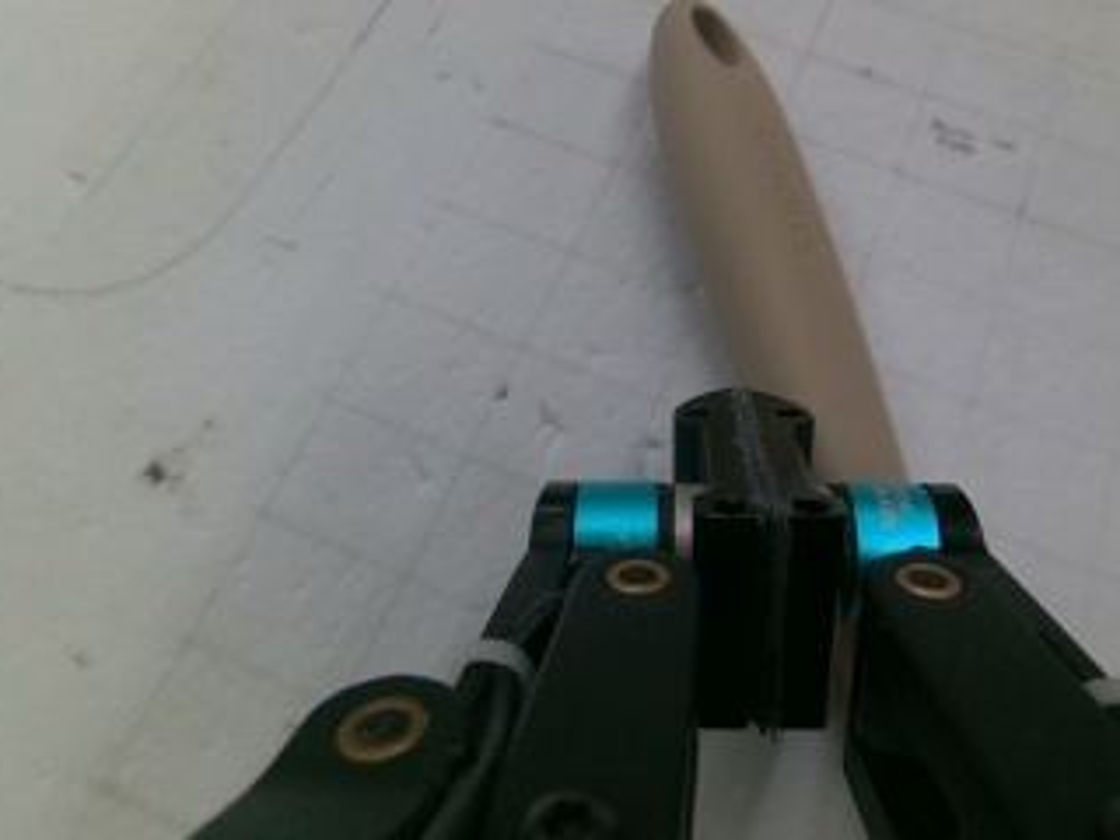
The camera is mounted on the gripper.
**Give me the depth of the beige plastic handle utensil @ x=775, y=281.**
about 11 cm

